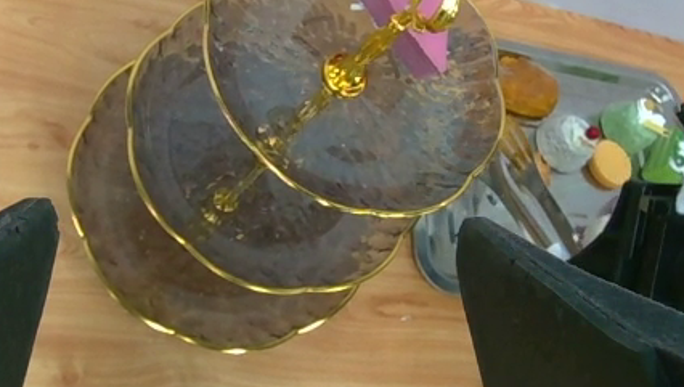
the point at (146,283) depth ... 18 in
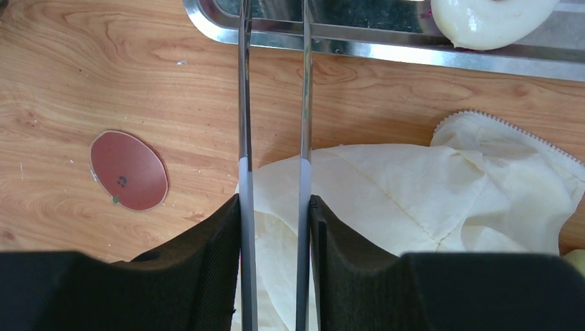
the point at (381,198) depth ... 7 in
